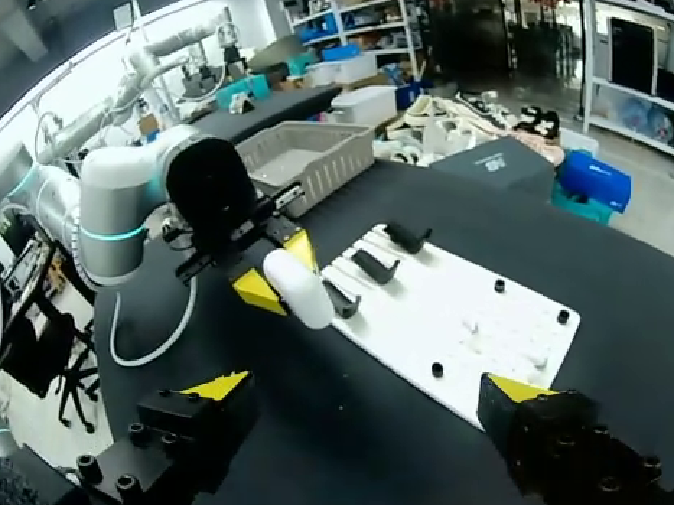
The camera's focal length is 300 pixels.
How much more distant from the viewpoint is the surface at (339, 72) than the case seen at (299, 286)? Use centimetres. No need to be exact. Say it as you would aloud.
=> Two hundred twenty-three centimetres.
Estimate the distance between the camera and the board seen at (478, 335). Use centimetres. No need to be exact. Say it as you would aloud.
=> Twenty-seven centimetres.
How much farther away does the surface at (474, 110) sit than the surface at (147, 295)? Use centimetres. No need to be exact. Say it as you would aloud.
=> Fifty-four centimetres.
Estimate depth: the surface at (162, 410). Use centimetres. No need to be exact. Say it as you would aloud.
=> Seven centimetres.
